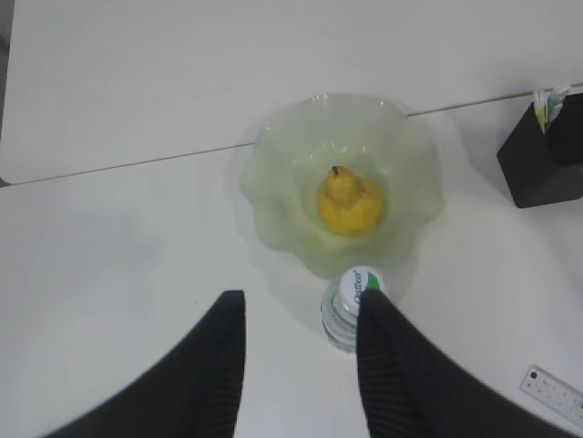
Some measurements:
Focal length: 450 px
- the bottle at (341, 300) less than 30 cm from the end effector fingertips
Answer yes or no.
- Yes
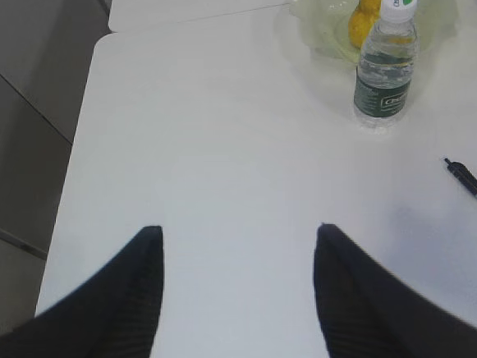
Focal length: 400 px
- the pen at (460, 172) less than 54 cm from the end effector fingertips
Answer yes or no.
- Yes
